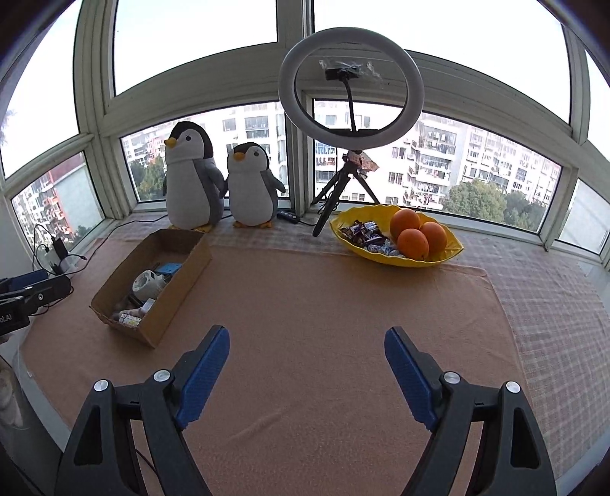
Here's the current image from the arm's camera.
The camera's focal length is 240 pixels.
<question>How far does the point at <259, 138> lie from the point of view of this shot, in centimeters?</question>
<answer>Looks like 55.0 cm.</answer>
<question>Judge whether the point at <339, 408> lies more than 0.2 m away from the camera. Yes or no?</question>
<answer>yes</answer>
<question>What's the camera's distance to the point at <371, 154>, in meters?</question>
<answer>0.561 m or so.</answer>
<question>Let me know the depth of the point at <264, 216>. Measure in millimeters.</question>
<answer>Close to 569 mm.</answer>
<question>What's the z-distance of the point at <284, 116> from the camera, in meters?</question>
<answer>0.492 m, roughly.</answer>
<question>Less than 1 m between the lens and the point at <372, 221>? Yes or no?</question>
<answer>yes</answer>
